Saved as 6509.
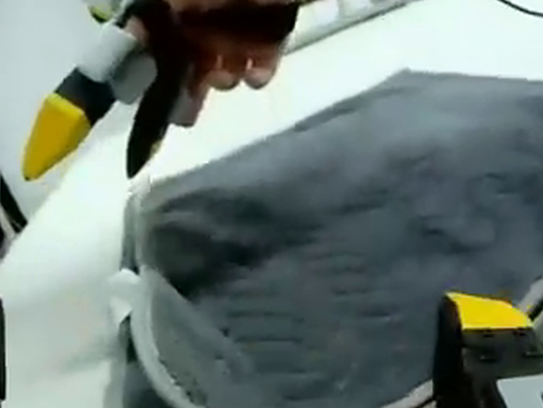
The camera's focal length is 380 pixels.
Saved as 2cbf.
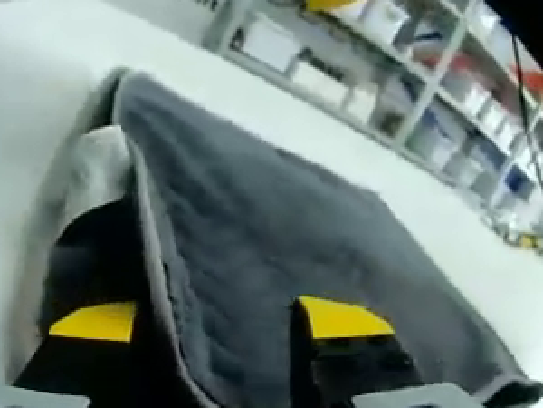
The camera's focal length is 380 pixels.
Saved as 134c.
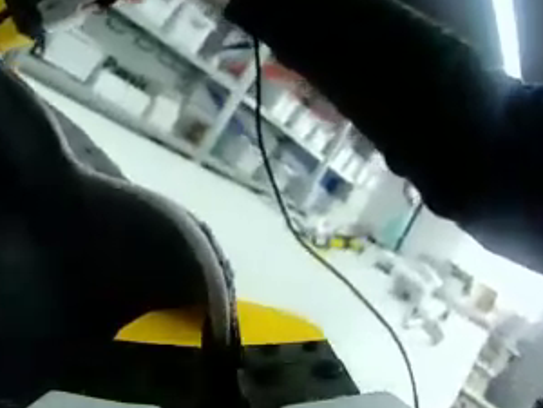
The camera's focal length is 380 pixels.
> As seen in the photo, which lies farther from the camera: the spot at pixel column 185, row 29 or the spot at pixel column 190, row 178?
The spot at pixel column 185, row 29
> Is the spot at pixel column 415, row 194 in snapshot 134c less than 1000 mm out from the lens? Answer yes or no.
No
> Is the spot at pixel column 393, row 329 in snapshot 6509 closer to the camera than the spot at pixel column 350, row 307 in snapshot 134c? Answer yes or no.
Yes
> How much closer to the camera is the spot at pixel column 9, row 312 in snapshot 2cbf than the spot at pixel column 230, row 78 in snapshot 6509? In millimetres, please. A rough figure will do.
155 mm
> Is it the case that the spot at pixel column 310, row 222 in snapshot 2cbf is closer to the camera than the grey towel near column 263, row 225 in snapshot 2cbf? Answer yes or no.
No
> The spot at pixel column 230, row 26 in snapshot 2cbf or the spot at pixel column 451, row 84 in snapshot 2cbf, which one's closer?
The spot at pixel column 230, row 26 in snapshot 2cbf
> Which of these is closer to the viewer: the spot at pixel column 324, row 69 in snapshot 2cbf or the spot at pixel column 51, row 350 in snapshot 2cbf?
The spot at pixel column 51, row 350 in snapshot 2cbf
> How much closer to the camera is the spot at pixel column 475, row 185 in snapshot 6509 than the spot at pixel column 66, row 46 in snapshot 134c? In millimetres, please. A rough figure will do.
1788 mm
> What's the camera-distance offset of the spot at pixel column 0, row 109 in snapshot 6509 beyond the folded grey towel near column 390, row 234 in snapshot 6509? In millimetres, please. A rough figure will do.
1984 mm
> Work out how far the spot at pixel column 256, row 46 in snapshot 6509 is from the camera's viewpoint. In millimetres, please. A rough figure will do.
233 mm
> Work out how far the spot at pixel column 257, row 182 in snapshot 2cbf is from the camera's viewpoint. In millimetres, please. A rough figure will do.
298 mm
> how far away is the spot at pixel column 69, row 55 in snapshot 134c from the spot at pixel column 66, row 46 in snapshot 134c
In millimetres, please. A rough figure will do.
68 mm
